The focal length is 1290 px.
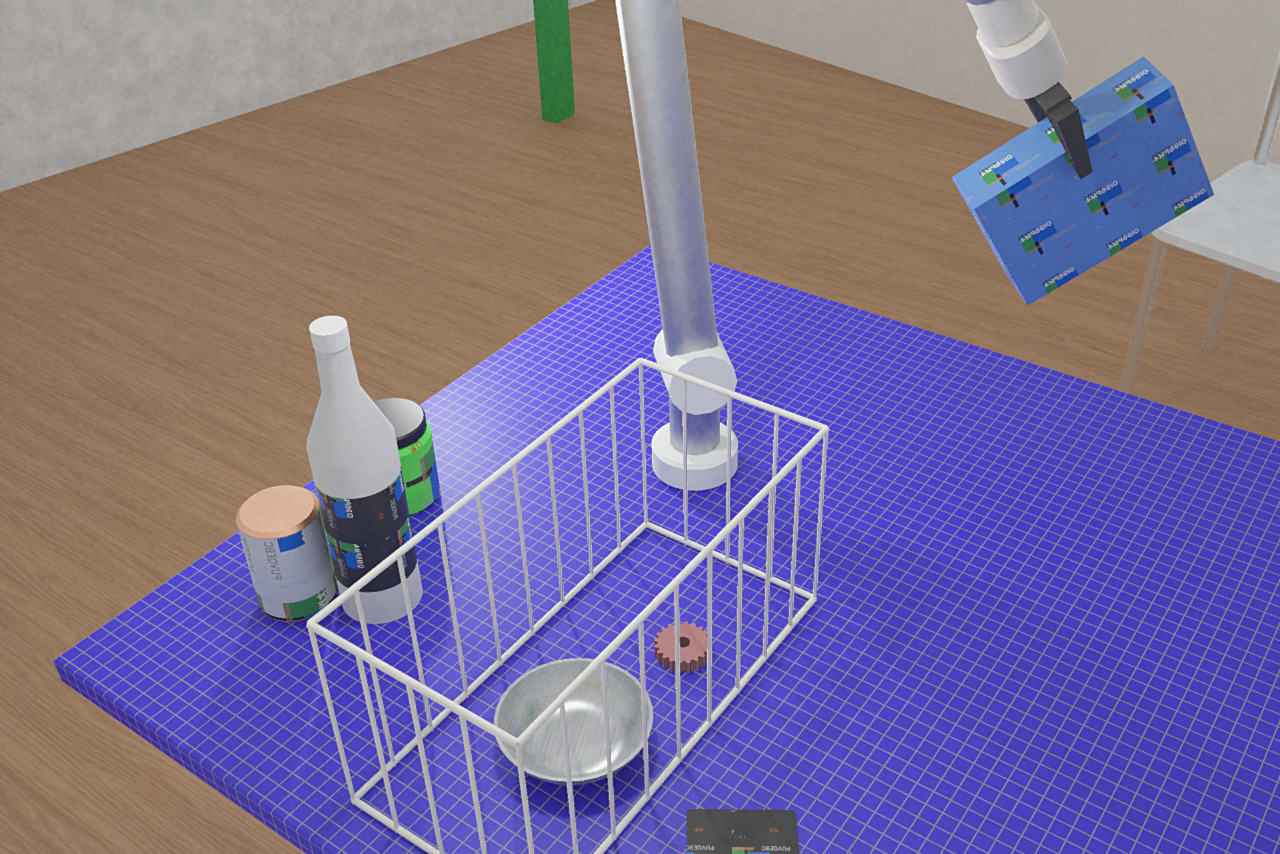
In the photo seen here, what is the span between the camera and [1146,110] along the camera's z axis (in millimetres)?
1189

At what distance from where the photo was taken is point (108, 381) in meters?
2.948

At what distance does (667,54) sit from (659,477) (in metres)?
0.456

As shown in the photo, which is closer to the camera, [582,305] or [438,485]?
[438,485]

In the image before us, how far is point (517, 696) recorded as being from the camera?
42.84 inches

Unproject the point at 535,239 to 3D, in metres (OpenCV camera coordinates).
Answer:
(-0.280, -0.502, 3.446)

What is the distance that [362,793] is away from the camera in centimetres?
103.3

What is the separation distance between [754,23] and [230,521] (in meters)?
2.895

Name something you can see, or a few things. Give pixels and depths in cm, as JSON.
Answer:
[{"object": "gear", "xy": [688, 647], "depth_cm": 114.1}, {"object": "can", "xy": [287, 552], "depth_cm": 114.7}]

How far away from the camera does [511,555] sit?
1266 millimetres

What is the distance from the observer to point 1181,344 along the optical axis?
2.944 m

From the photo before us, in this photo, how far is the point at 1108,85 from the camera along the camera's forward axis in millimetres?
1221

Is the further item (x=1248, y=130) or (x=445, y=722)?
(x=1248, y=130)

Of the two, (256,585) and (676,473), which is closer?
(256,585)

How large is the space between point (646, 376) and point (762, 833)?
644mm

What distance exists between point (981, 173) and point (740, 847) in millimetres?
675

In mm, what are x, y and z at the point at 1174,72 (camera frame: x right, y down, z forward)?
(1464, -971, 3527)

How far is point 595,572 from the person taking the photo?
48.60 inches
